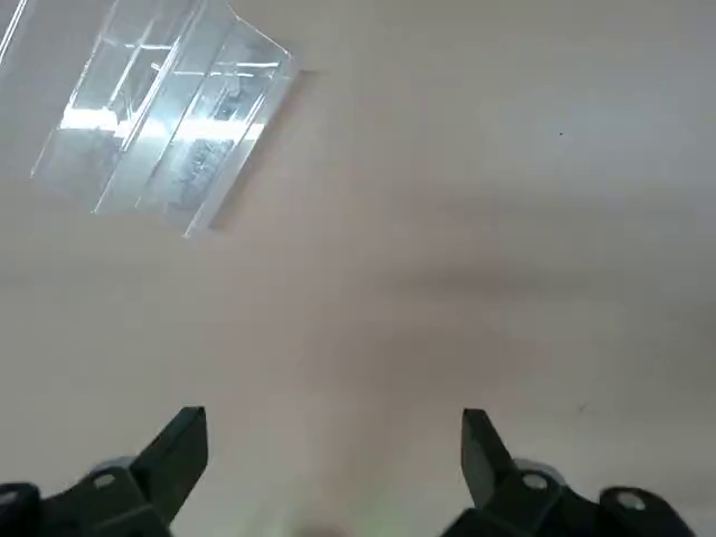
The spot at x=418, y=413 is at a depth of 63.3 centimetres.
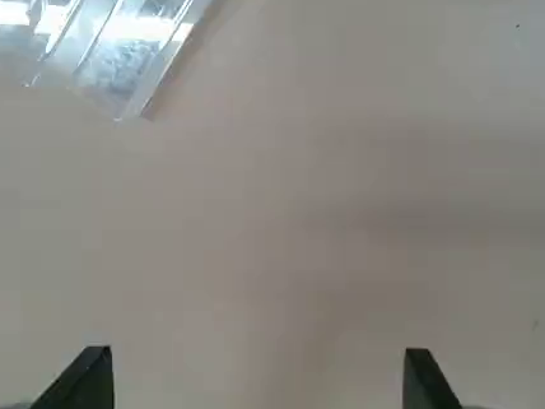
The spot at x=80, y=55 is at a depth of 58.3 centimetres.
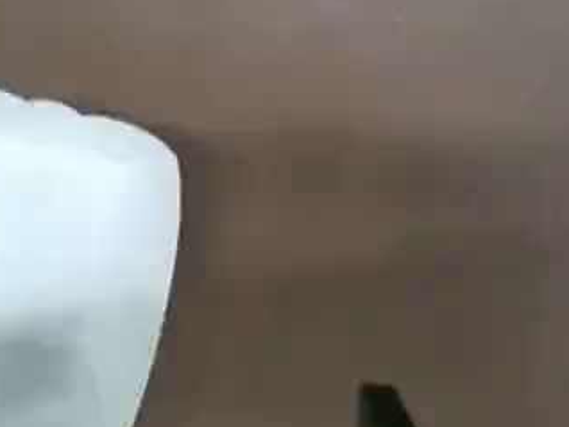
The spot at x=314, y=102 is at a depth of 25.3 centimetres.
